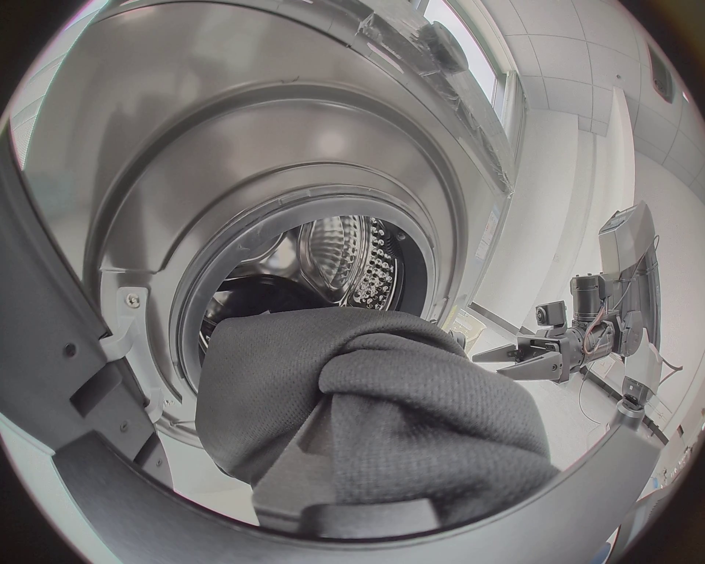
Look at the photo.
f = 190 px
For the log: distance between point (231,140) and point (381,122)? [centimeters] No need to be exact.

around 11 cm

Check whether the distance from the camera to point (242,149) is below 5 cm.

no

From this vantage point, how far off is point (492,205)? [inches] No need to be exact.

around 10 in

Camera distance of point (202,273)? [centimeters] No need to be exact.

around 10 cm

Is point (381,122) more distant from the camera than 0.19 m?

no

